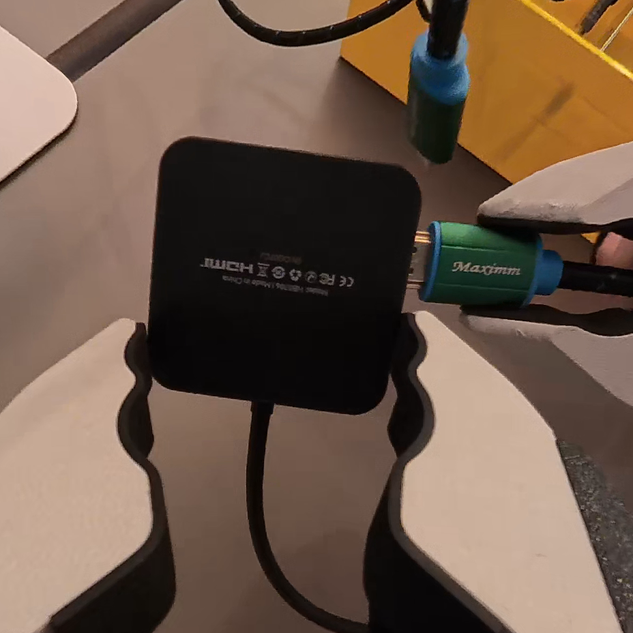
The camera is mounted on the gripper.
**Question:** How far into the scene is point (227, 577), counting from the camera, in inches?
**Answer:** 10 in or so.

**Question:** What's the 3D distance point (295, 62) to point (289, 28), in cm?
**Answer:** The distance is about 3 cm.

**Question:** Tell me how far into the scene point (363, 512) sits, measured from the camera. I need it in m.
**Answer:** It's about 0.27 m away.

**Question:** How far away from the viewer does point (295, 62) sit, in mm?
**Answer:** Looks like 376 mm.

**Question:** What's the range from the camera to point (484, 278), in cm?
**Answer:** 14 cm, roughly.

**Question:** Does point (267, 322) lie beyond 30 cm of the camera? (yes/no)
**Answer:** No

